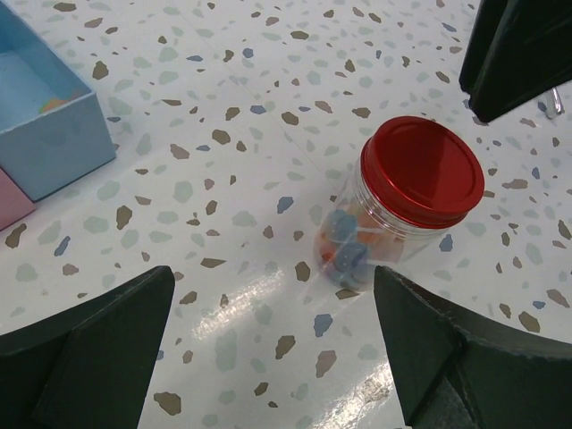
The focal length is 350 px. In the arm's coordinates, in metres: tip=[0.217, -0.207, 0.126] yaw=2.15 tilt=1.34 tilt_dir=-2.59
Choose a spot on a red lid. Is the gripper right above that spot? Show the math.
Red lid: pixel (422, 172)
Going straight down, the gripper lands at: (259, 328)
Error right in the picture ≈ 0.072 m
Error up in the picture ≈ 0.051 m
Picture right, in the arm's axes = (cos(yaw), sin(yaw)) = (cos(2.15), sin(2.15)) = (-0.547, 0.837)
Picture up, in the arm's axes = (-sin(yaw), cos(yaw)) = (-0.837, -0.547)
Move = error right × picture right + error up × picture up = 0.072 × (-0.547, 0.837) + 0.051 × (-0.837, -0.547) = (-0.082, 0.032) m
Goal = tip + move = (0.217, -0.207) + (-0.082, 0.032) = (0.135, -0.175) m
Length of the move = √((-0.082)² + 0.032²) = 0.088 m
Lined up (within 0.02 m)? 0.088 ≥ 0.02, so no
